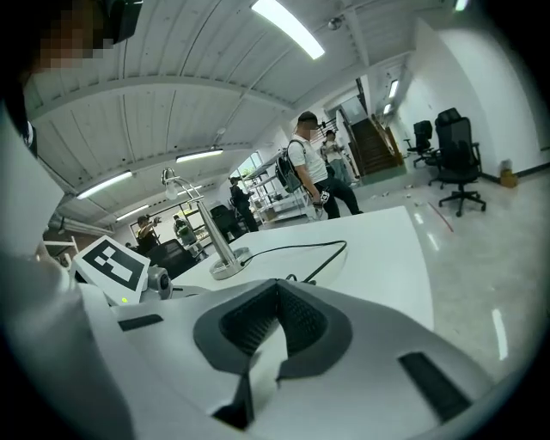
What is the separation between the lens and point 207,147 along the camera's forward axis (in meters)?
3.057

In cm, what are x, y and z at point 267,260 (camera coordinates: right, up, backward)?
(-2.3, -12.0, -34.4)

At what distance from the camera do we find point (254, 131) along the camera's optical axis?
132.24 inches

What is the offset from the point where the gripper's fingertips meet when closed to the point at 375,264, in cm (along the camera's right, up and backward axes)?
(16.0, -2.0, -5.7)

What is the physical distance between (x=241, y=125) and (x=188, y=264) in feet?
10.667

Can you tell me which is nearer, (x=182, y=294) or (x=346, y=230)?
(x=182, y=294)

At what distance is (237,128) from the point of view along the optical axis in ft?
9.516

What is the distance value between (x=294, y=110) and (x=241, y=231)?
3.143m

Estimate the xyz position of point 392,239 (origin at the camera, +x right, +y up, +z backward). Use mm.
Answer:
(211, -41, -187)

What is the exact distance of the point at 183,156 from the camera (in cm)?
233.5

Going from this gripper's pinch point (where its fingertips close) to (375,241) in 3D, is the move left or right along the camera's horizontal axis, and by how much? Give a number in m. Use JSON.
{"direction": "right", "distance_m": 0.195}

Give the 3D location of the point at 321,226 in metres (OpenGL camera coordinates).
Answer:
(0.147, -0.031, -0.402)

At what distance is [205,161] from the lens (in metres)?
3.698

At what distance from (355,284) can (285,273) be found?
13.8 centimetres

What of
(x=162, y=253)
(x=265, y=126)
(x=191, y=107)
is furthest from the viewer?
(x=265, y=126)

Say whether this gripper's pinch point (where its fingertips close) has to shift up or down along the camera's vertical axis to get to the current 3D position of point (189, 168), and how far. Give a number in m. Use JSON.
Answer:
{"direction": "up", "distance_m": 1.597}

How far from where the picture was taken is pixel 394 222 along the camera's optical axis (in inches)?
8.84

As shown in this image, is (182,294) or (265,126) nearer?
(182,294)

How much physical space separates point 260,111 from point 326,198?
284.9 cm

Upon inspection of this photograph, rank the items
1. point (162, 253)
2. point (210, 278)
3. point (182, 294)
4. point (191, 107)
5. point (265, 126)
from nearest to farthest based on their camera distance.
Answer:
point (182, 294) < point (210, 278) < point (162, 253) < point (191, 107) < point (265, 126)

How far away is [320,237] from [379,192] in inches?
123.03

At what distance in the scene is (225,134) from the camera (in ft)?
9.573

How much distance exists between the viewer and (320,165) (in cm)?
123.0

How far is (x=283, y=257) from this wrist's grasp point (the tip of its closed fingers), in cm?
22.7

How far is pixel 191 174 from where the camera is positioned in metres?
3.981

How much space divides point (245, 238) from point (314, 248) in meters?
0.497

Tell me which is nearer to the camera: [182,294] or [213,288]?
[182,294]
